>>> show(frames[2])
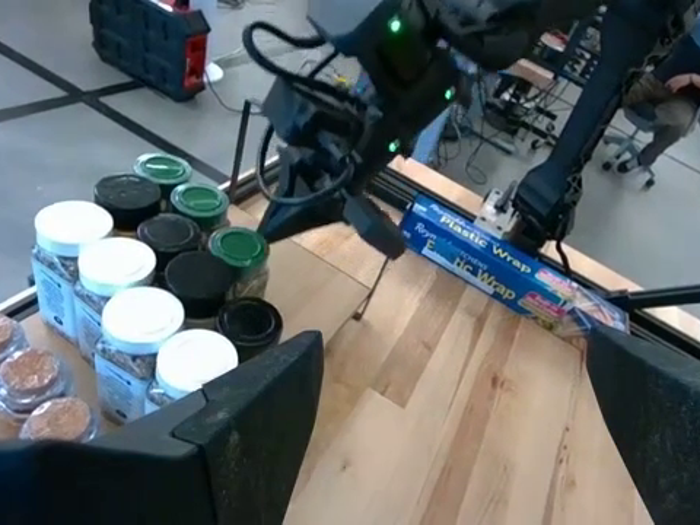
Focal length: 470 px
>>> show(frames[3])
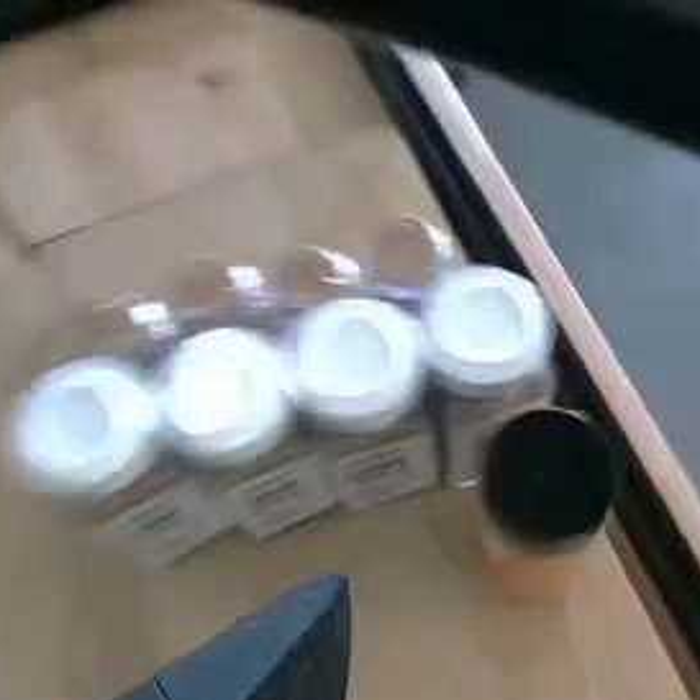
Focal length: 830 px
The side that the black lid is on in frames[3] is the right.
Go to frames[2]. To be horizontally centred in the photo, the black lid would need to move right.
